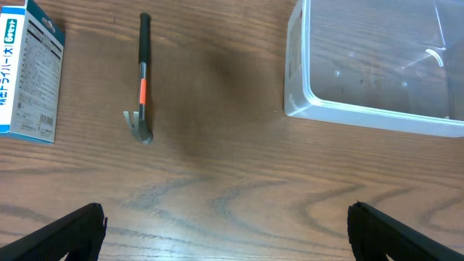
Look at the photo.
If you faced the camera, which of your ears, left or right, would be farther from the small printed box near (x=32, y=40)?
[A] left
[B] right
[A] left
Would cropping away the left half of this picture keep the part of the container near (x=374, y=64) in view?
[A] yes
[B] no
[A] yes
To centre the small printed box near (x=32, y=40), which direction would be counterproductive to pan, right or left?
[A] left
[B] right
[B] right
